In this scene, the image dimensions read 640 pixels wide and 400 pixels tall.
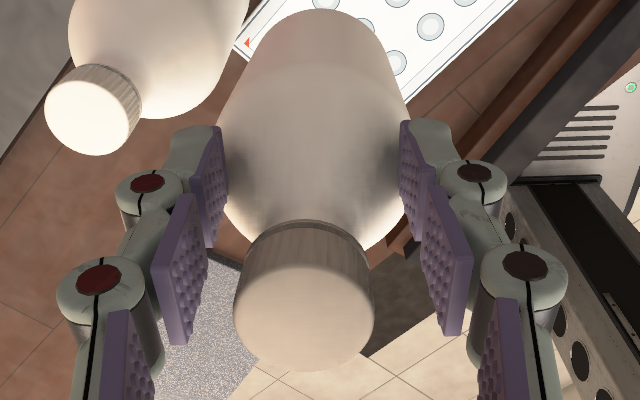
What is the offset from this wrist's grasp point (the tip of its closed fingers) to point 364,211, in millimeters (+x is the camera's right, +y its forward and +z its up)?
(14, 0, -6)

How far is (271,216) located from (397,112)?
0.06 meters

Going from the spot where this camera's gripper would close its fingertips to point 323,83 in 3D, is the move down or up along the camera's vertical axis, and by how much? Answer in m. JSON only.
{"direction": "up", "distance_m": 0.031}

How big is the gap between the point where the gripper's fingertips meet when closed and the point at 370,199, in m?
0.02

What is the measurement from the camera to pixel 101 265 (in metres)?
0.10

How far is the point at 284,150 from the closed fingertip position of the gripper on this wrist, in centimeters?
1.3

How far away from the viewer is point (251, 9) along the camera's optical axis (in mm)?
455

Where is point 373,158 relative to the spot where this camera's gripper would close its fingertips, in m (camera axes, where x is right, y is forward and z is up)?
(0.017, 0.007, 0.009)

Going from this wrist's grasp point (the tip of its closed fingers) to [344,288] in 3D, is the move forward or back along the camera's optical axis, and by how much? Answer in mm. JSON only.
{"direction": "back", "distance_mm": 35}

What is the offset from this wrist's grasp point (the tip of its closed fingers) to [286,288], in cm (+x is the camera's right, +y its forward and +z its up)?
(-0.5, -3.4, -2.1)

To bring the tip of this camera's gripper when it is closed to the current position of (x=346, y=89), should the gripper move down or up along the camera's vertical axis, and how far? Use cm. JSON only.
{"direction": "up", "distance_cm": 2.9}

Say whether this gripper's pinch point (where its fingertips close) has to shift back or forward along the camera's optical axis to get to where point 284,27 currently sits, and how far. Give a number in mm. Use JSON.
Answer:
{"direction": "forward", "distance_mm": 82}

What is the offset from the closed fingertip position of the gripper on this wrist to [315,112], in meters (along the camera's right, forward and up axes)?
(0.001, 0.007, 0.021)

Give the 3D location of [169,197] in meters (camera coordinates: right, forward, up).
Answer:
(-0.034, 0.118, 0.001)

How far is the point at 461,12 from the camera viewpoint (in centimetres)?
45.3

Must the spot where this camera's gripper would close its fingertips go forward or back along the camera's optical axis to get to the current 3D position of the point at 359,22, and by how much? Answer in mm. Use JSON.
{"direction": "forward", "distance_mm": 102}

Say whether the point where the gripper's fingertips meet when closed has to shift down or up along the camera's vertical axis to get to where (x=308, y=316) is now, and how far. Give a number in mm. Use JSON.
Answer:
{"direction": "down", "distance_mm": 27}

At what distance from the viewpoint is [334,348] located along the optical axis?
0.11 meters

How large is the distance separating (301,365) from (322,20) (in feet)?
0.50

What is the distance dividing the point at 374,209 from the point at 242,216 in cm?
3.7
